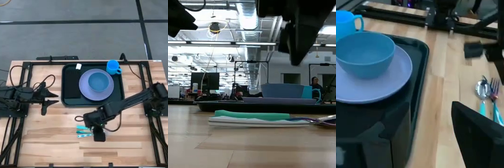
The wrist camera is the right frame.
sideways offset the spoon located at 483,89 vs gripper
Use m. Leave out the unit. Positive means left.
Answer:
-0.16
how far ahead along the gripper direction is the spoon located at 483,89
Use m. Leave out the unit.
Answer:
0.28
